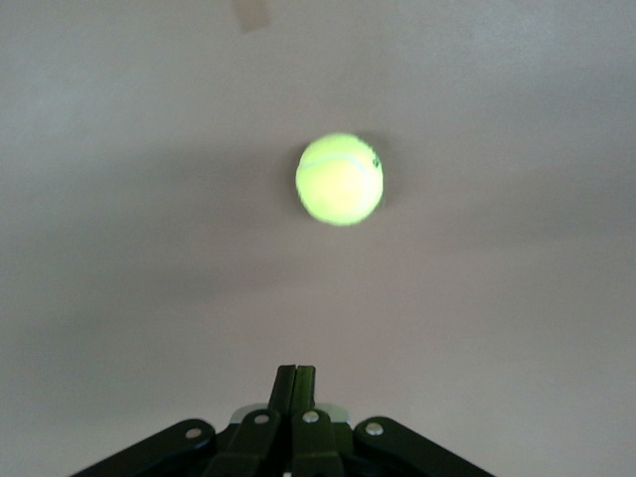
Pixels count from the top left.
1. Teleop here, how wide is the ball at <339, 173> so I can set the jaws? Tell me briefly.
About 6.6cm.
2. Looking at this photo, what's the depth of the ball at <339, 173>? Tell me briefly.
Approximately 28.3cm.
